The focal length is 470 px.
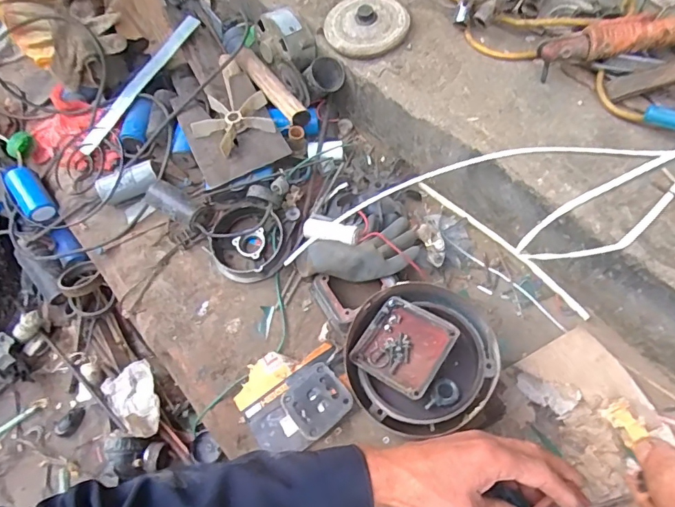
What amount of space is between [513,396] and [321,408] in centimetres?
26.8

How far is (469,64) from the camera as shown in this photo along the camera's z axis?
0.759 metres

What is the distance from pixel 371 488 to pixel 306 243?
426 mm

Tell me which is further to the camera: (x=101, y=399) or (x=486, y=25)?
(x=101, y=399)

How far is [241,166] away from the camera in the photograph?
0.807m

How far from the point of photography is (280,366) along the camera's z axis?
27.96 inches

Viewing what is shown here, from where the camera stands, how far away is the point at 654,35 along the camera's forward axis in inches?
25.20

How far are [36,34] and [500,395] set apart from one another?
1.223 m

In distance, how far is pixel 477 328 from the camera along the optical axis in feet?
2.064

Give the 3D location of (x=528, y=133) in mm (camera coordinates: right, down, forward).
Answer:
(274, -171, 662)

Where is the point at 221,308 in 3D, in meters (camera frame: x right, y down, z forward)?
(-0.189, 0.090, 0.786)

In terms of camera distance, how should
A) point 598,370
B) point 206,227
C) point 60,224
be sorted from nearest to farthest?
point 598,370, point 206,227, point 60,224

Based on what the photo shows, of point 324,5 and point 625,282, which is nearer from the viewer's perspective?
point 625,282

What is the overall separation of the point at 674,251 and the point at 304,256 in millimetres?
488

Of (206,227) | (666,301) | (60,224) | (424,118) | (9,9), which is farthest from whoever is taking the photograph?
(9,9)

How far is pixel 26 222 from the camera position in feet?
3.090

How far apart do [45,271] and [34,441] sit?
1.033ft

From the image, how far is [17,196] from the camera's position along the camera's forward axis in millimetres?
942

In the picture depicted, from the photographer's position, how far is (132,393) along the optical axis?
2.835 ft

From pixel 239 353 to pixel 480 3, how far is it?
0.675 meters

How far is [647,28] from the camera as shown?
64.2 centimetres

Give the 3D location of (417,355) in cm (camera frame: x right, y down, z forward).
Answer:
(10.6, 13.5, 61.8)

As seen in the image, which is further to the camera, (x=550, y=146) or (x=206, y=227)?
(x=206, y=227)
